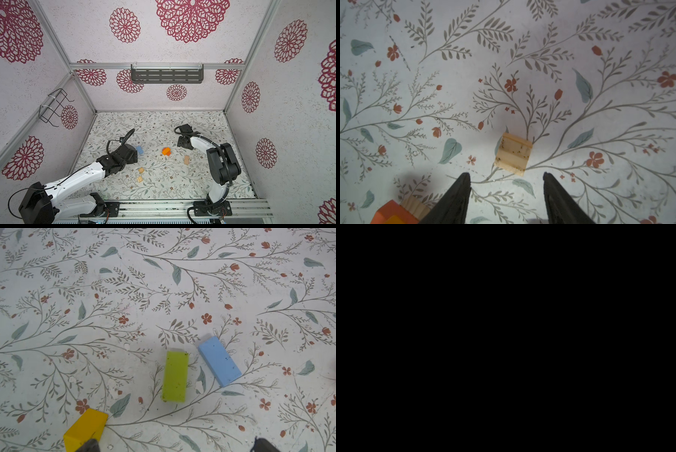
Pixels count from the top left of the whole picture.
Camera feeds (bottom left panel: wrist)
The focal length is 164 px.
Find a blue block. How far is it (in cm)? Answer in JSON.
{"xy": [219, 361], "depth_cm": 21.5}
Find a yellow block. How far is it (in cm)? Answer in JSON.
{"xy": [85, 430], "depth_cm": 18.8}
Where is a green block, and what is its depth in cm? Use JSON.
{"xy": [175, 377], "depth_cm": 21.0}
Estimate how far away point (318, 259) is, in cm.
27.9
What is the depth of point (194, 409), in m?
0.212
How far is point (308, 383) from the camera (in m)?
0.218
